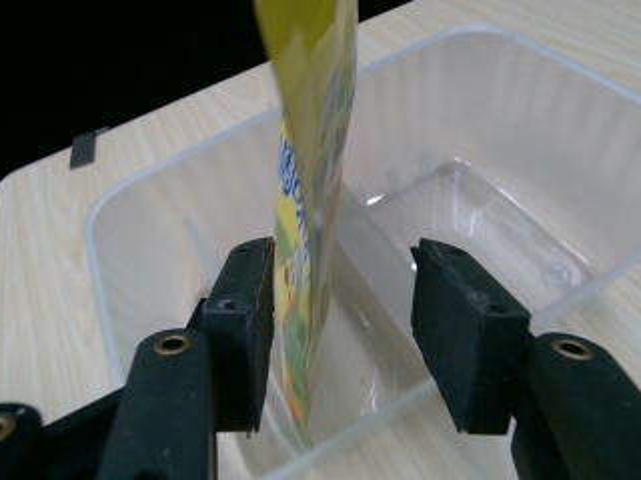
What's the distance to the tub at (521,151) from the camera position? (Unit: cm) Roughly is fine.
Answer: about 26 cm
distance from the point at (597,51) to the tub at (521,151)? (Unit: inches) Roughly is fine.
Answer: about 7 in
